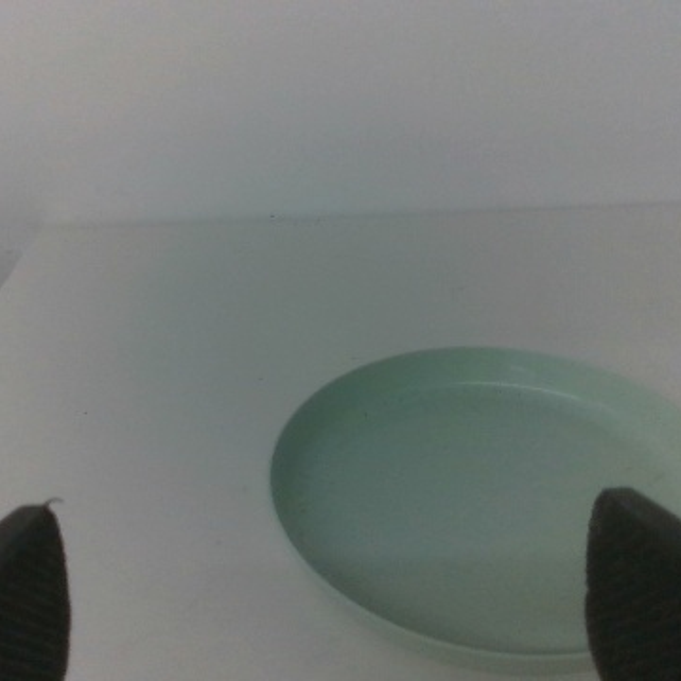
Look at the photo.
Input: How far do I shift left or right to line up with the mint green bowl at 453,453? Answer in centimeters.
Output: Roughly 6.8 centimeters to the right for the mint green bowl at 453,453.
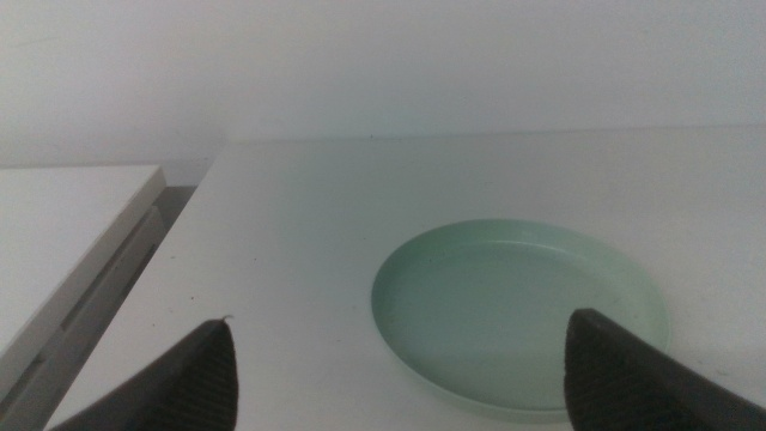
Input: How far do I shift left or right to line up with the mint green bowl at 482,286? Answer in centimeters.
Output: Roughly 7.0 centimeters to the right for the mint green bowl at 482,286.
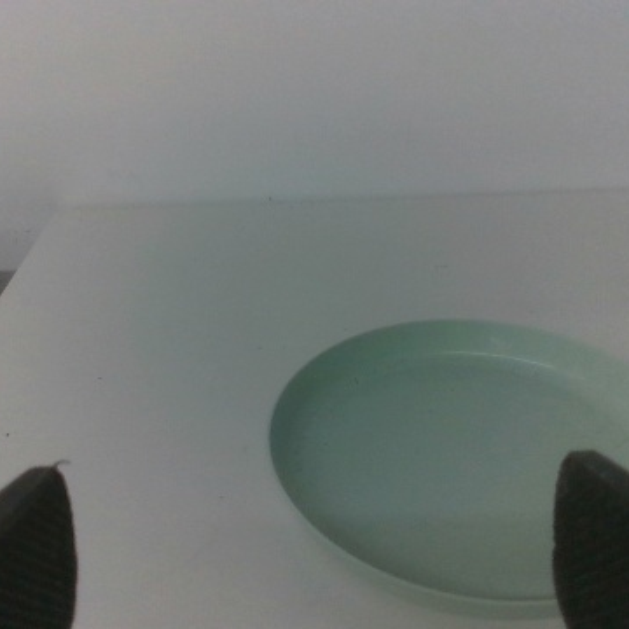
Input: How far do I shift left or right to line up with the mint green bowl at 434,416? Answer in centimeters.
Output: Roughly 7.0 centimeters to the right for the mint green bowl at 434,416.
